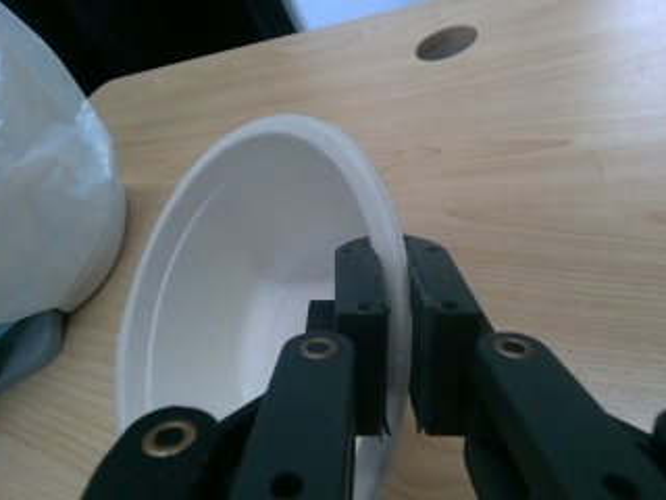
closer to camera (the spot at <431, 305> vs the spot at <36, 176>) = spot at <431, 305>
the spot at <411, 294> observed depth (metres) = 0.09
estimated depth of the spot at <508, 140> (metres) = 0.26
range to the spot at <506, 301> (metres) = 0.20
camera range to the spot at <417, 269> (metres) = 0.09
